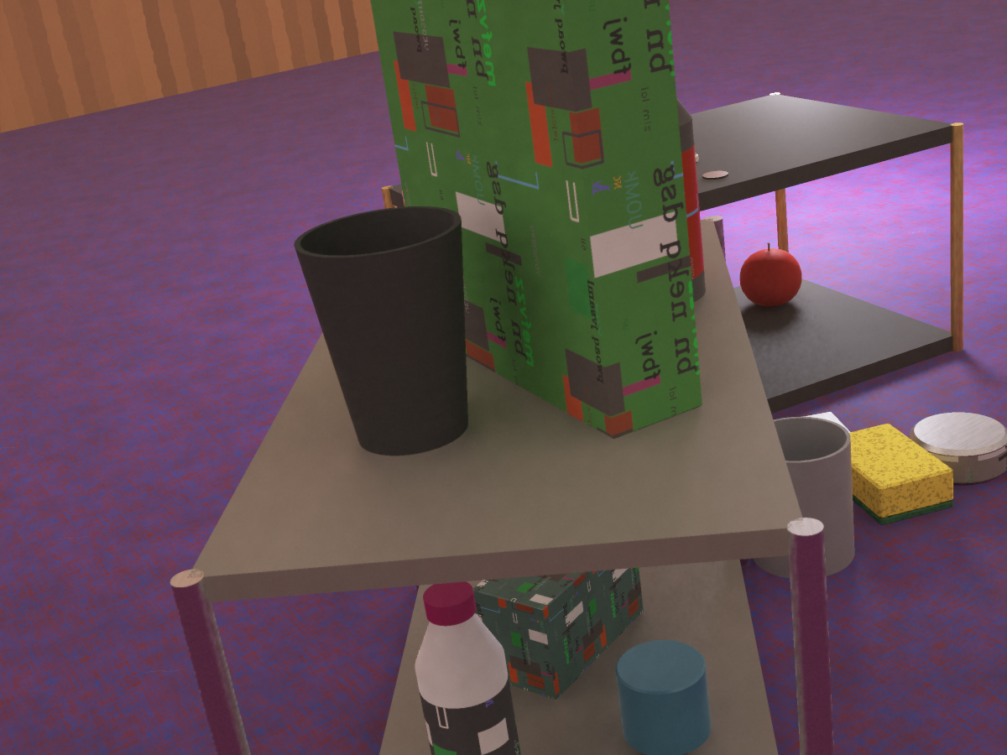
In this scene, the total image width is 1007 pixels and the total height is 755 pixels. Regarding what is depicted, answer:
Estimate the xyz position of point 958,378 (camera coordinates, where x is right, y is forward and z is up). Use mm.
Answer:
(472, 1335, -1)

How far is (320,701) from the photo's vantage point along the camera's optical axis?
0.964m

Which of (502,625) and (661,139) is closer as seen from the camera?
(661,139)

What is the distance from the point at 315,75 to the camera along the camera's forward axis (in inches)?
157.20

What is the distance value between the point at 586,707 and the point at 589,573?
0.306 feet

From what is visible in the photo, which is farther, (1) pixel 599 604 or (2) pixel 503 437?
(1) pixel 599 604

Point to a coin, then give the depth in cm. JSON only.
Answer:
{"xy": [715, 174], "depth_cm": 124.7}

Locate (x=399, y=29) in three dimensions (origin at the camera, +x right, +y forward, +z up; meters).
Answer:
(-0.057, 0.705, 0.190)

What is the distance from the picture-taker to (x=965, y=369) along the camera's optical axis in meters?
1.353

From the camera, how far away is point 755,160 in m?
1.285

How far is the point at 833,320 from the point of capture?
148.5 cm

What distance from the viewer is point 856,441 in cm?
115.5

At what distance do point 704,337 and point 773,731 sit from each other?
0.283 meters

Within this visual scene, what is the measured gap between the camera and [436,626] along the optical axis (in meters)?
0.760

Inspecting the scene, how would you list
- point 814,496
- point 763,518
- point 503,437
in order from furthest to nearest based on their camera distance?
point 814,496 → point 503,437 → point 763,518

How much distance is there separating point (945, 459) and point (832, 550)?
0.175 metres

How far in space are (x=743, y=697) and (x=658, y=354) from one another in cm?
35.2

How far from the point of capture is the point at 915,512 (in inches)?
42.95

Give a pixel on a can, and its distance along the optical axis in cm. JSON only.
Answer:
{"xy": [965, 445], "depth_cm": 112.6}
